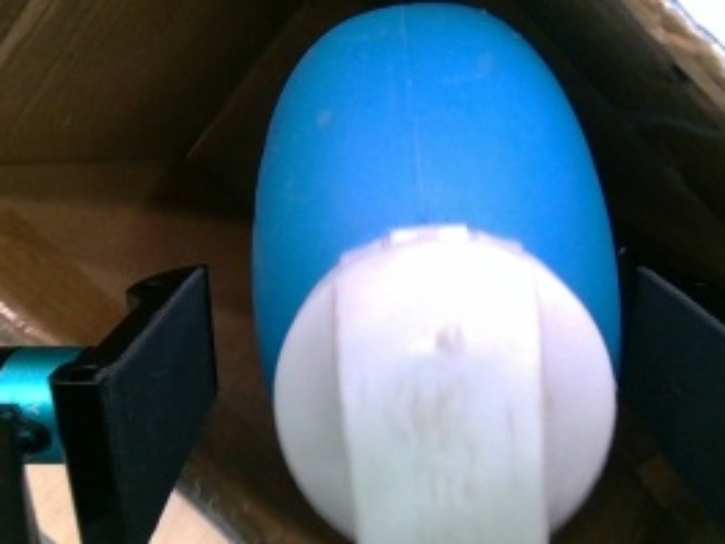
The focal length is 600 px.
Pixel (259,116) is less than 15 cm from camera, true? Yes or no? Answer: no
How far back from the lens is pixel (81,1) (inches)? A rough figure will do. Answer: 4 in from the camera.
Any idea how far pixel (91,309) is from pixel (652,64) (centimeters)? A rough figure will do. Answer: Around 9 cm, point to point.
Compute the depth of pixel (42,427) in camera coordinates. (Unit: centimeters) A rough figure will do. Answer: 7 cm.
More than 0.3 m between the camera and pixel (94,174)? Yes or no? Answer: no
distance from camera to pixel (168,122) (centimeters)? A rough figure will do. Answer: I'd estimate 19 cm.
